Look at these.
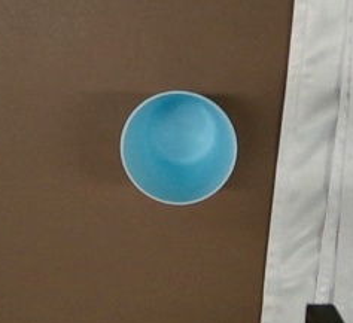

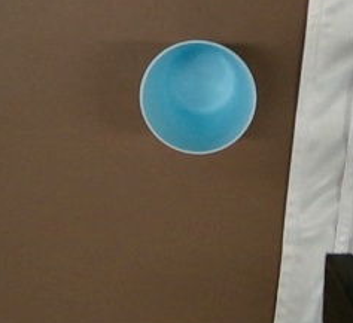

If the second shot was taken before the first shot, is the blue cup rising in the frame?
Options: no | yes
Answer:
no
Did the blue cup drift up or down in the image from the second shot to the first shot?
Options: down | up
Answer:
down
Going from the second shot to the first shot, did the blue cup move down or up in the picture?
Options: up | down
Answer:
down
